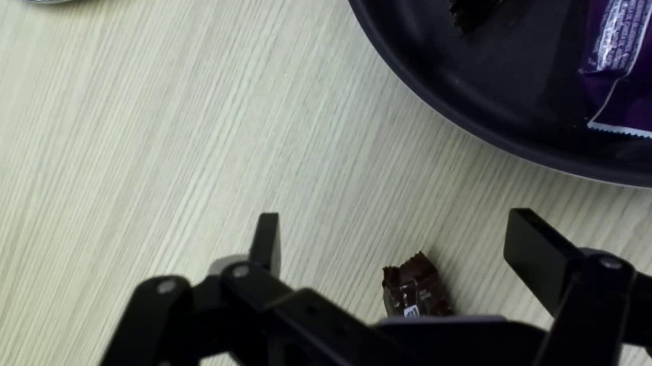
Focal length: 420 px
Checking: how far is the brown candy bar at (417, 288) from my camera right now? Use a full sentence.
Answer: The range from the camera to the brown candy bar at (417, 288) is 22.0 cm.
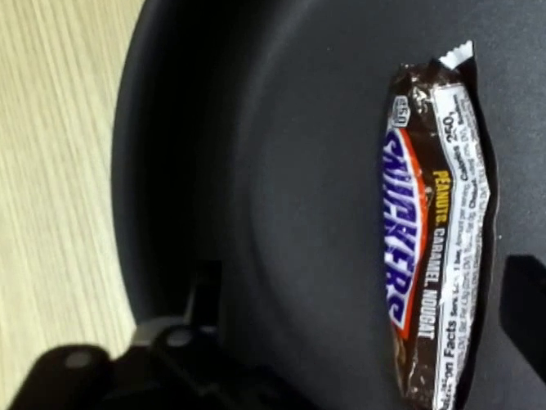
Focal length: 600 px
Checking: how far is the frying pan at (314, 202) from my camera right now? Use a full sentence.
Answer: The range from the camera to the frying pan at (314, 202) is 24.0 cm.
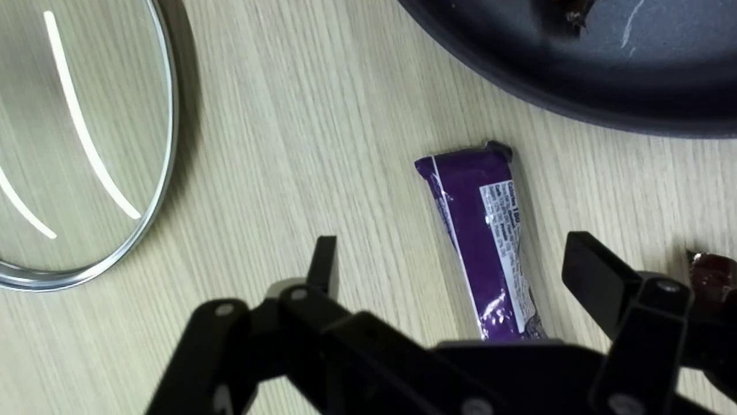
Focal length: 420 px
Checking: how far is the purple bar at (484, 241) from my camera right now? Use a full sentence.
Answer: The range from the camera to the purple bar at (484, 241) is 20.2 cm.
